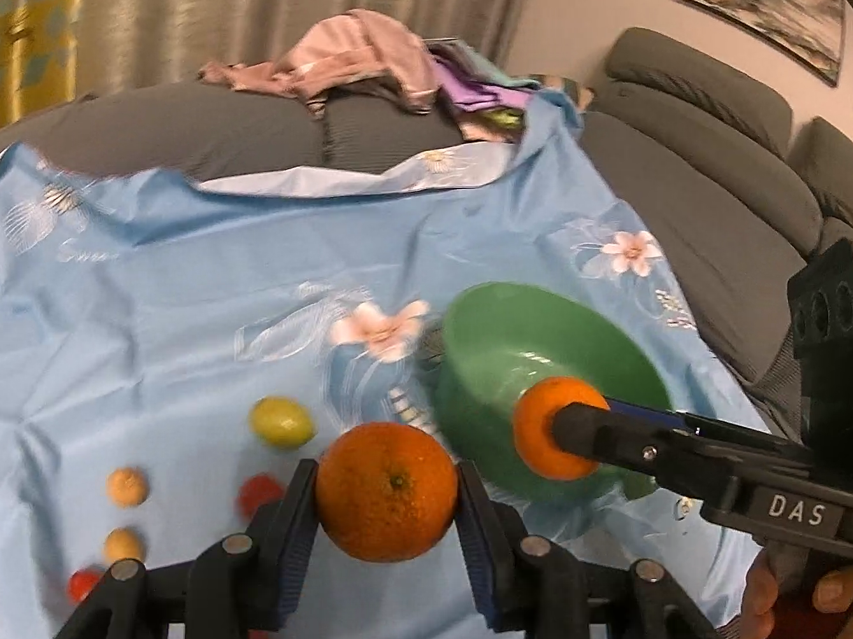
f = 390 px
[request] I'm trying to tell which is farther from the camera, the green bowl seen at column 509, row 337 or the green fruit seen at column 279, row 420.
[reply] green bowl
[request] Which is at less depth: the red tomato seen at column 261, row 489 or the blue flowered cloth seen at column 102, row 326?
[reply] red tomato
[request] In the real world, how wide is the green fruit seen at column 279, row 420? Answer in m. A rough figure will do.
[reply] 0.04
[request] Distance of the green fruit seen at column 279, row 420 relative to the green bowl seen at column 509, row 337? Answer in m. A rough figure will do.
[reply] 0.23
